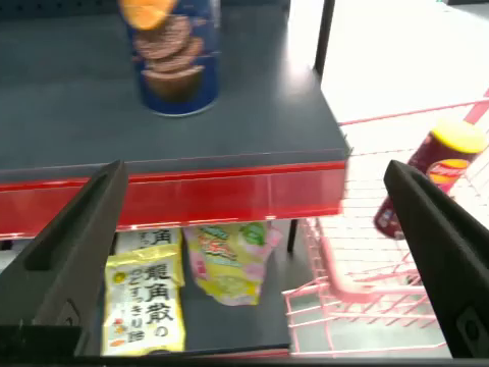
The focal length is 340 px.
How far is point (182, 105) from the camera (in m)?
0.236
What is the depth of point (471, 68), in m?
1.924
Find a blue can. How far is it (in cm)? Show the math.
Location: (171, 56)
Edges: (132, 58), (217, 58)
Span in the image = 217 - 132 = 85 px
Actual span ≈ 5.6 cm
Depth = focal length · actual span / span in the image = 340 · 5.6 / 85 = 22.4 cm
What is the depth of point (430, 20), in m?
2.295
